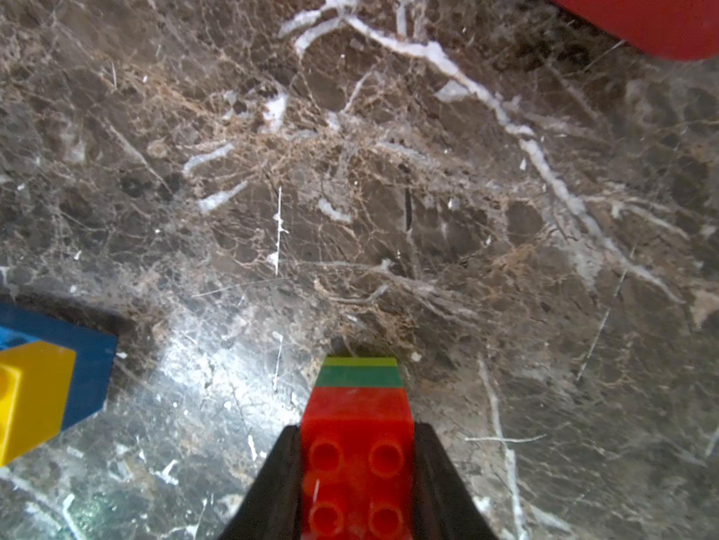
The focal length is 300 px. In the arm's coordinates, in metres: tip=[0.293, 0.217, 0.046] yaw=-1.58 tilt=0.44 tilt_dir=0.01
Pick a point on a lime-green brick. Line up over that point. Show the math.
Lime-green brick: pixel (360, 361)
Where the gripper would land: (359, 441)
Offset right in the picture ≈ 0.000 m
Offset up in the picture ≈ 0.013 m
Picture right, in the arm's axes = (cos(yaw), sin(yaw)) = (cos(-1.58), sin(-1.58)) = (-0.009, -1.000)
Picture up, in the arm's axes = (-sin(yaw), cos(yaw)) = (1.000, -0.009)
Move = offset right * picture right + offset up * picture up = 0.000 * (-0.009, -1.000) + 0.013 * (1.000, -0.009) = (0.013, 0.000) m
New position = tip + move = (0.293, 0.217) + (0.013, 0.000) = (0.306, 0.217) m
Length of the move = sqrt(0.013^2 + 0.000^2) = 0.013 m
Lined up already (within 0.02 m)? 0.013 < 0.02, so yes
